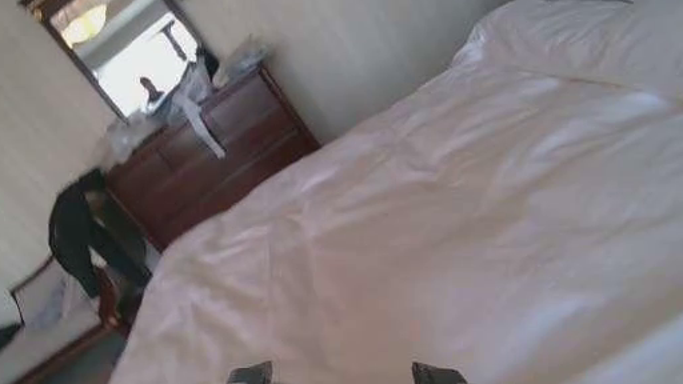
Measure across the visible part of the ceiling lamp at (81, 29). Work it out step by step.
True size ~ 29.2 cm
Edge pixels: (64, 40), (106, 14)
Size in the image = sqrt((106 - 64)**2 + (40 - 14)**2) = 49 px
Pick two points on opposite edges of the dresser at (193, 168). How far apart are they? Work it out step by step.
True size ~ 114.6 cm
Edge pixels: (126, 214), (289, 105)
Size in the image = sqrt((289 - 126)**2 + (214 - 105)**2) = 196 px
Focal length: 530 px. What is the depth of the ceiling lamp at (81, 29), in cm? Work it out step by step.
Depth = focal length * true size / size in the image = 530 * 29.2 / 49 = 315.8 cm
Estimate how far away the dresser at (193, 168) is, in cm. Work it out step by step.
Depth = focal length * true size / size in the image = 530 * 114.6 / 196 = 309.9 cm
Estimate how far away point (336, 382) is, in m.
0.612
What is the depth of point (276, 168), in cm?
299.5
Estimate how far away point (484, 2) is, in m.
3.184
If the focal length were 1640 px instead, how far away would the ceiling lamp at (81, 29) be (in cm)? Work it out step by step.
Depth = focal length * true size / size in the image = 1640 * 29.2 / 49 = 977.3 cm
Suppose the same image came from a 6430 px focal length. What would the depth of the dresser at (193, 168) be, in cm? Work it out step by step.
Depth = focal length * true size / size in the image = 6430 * 114.6 / 196 = 3759.6 cm
